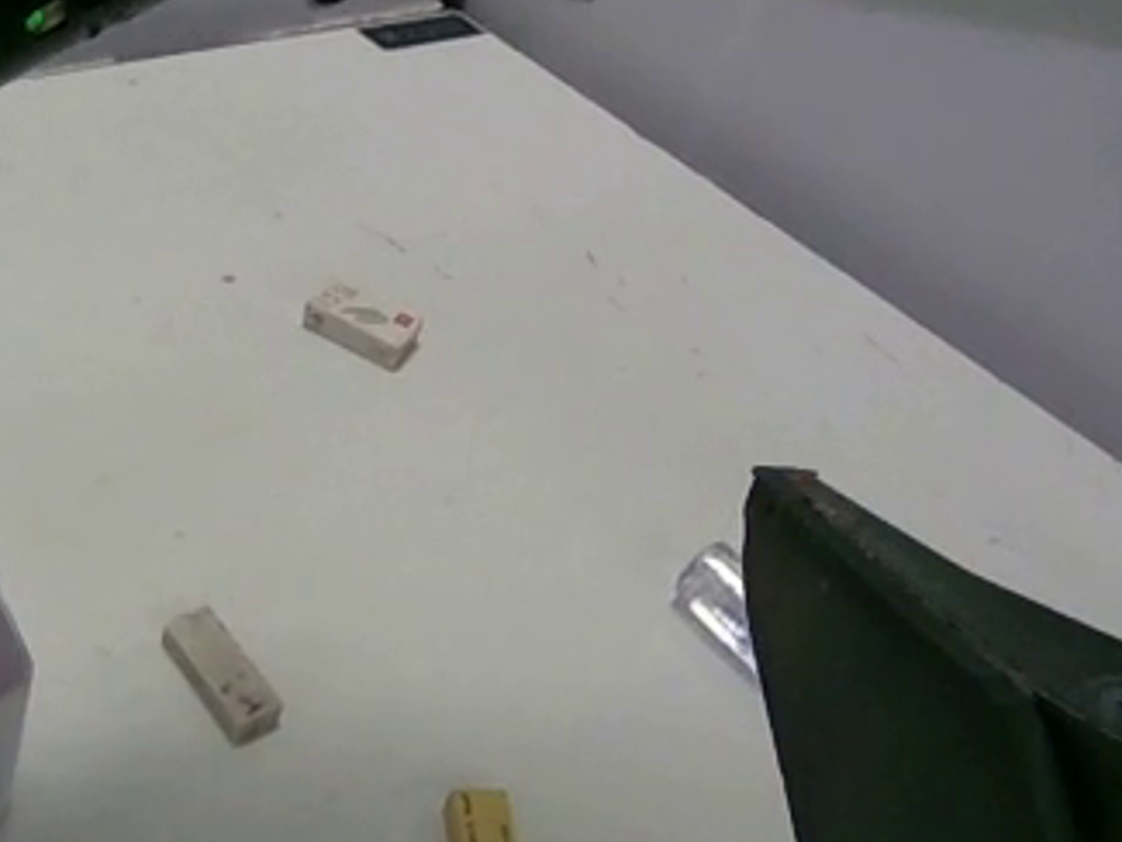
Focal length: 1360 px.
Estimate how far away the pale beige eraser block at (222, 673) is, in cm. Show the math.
Real size ≈ 5.8 cm
Edges: (181, 614), (264, 733)
Apparent size = sqrt((264 - 181)^2 + (733 - 614)^2) = 145 px
Distance = focal length * real size / apparent size = 1360 * 5.8 / 145 = 54.4 cm
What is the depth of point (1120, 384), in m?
0.826
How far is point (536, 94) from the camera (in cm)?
99.0
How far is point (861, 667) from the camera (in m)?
0.108
